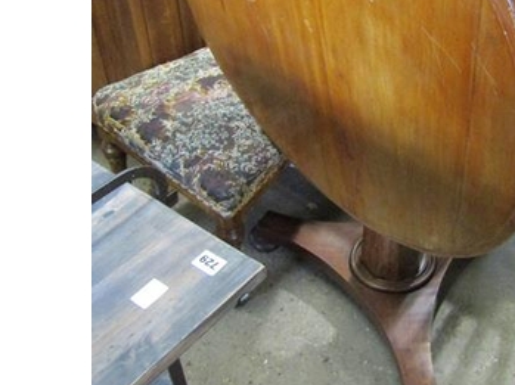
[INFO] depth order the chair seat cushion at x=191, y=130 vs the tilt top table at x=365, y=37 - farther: The chair seat cushion.
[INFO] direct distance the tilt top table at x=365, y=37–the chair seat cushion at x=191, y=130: 0.774 m.
